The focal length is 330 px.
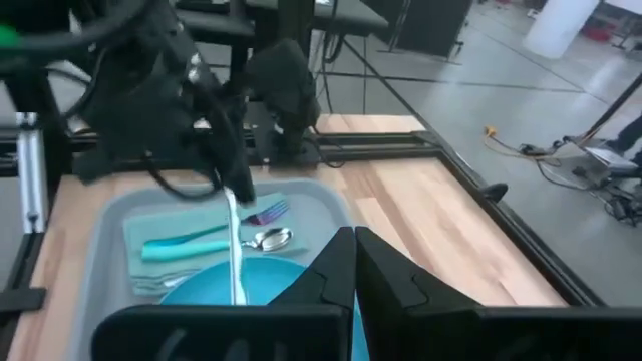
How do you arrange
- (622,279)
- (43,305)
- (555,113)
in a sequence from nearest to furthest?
(43,305) → (622,279) → (555,113)

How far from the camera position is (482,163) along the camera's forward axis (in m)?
2.599

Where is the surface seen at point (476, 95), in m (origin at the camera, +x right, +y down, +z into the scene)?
(1.761, -0.995, 3.695)

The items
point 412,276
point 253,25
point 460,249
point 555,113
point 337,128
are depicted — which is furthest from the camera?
point 555,113

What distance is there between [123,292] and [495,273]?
1.783ft

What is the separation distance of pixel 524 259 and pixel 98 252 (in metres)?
0.657

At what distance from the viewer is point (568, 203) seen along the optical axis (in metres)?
2.440

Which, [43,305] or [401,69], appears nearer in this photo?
[43,305]

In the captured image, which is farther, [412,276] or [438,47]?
[438,47]

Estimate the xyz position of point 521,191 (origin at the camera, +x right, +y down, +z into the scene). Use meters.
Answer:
(1.477, 0.070, 2.411)

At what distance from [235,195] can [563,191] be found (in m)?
3.010

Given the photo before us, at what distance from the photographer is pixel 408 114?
2.977m

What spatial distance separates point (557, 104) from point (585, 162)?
56.87 inches

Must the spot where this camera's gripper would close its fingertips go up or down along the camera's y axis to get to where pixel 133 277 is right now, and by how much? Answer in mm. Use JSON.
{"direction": "down", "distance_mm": 95}

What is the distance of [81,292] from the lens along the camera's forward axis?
0.350 metres

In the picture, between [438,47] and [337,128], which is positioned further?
[438,47]

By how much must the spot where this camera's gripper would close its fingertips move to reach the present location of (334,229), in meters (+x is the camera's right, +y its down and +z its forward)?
(0.010, 0.056, 0.413)

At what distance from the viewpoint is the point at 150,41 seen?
196mm

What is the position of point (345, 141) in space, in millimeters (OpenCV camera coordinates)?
(52, -87, 707)

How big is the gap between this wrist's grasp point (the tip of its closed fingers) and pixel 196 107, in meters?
0.162

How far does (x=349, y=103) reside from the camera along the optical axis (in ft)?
9.467

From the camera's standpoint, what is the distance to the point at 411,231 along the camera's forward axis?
568 millimetres

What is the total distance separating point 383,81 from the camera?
338.7 cm

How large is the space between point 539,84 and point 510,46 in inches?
42.04

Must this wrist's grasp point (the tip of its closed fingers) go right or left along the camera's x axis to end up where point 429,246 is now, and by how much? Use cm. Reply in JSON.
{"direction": "right", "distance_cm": 17.2}

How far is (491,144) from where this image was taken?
2.877 metres

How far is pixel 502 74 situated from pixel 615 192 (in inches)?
93.84
